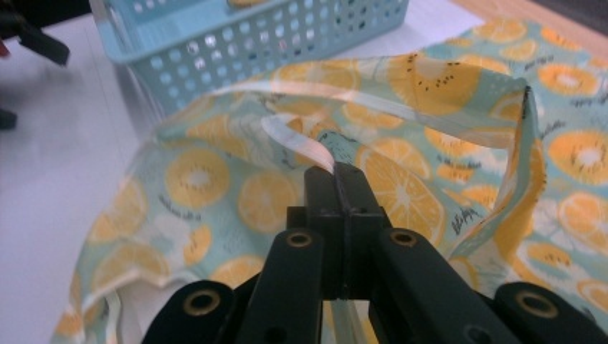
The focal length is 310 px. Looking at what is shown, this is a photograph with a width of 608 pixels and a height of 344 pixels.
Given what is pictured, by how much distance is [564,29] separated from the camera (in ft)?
1.112

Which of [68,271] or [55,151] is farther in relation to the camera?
[55,151]

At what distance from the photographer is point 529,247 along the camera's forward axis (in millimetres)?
202

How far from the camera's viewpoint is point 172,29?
378mm

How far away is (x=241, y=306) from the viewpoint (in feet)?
0.199

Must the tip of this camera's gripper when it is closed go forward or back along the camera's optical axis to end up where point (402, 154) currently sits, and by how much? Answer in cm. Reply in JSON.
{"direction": "forward", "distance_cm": 12.8}

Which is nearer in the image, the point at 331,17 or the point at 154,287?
the point at 154,287

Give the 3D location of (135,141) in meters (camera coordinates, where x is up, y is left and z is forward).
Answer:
(0.029, 0.158, 0.292)

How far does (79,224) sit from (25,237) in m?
0.043

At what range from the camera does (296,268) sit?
0.205ft

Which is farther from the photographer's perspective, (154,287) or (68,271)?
(68,271)

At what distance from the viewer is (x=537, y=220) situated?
211mm

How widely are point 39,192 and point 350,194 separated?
0.302 metres

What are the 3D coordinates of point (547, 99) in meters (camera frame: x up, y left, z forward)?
(0.060, -0.204, 0.259)

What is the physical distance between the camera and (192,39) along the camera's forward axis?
235 millimetres

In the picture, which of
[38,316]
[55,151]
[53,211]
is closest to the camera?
[38,316]

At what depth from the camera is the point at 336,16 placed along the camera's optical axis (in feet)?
0.936

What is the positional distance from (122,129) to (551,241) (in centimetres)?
36.2

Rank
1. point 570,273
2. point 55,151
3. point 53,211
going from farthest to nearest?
point 55,151 > point 53,211 > point 570,273

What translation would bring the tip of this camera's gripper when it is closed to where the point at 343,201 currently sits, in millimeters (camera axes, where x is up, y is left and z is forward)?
(-2, -2, -26)

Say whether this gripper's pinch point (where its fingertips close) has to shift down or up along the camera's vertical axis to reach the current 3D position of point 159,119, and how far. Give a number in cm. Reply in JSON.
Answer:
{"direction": "up", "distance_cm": 5.7}

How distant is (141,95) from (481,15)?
0.395 m

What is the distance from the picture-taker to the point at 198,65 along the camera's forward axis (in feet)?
0.832

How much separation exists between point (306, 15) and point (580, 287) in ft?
0.901

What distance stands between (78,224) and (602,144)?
0.409 m

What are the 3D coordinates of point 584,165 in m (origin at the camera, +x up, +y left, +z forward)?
(0.004, -0.204, 0.225)

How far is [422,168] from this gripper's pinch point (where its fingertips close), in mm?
147
